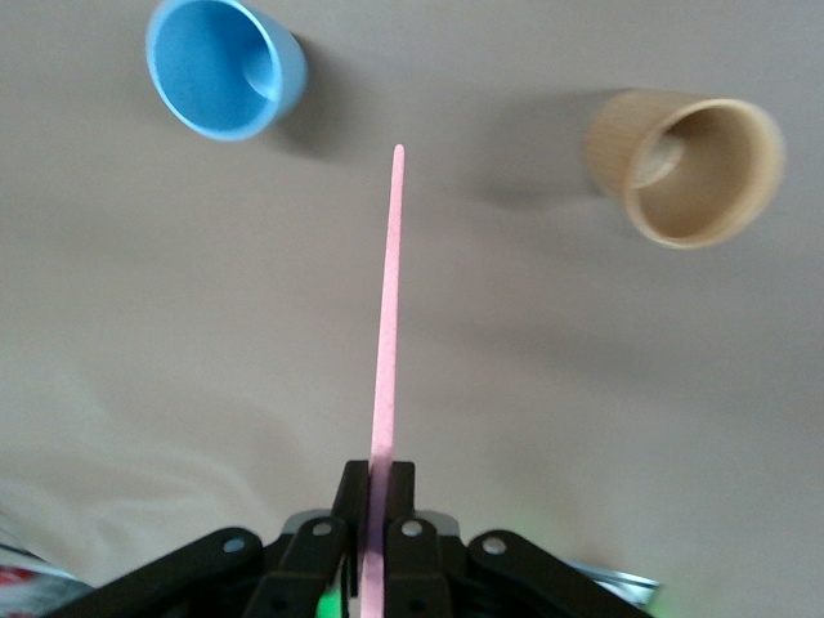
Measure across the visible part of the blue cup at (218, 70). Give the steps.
Actual size ≈ 10.8 cm
Edges: (148, 70), (307, 70)
Size in the image = 307 - 148 = 159 px
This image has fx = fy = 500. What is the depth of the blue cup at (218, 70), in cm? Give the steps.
Distance from the camera = focal length × actual size / size in the image = 500 × 10.8 / 159 = 34.0 cm
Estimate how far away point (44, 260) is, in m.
0.48
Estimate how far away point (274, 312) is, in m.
0.48
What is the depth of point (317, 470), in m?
0.57
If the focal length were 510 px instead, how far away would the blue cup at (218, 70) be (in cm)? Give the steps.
Distance from the camera = focal length × actual size / size in the image = 510 × 10.8 / 159 = 34.6 cm
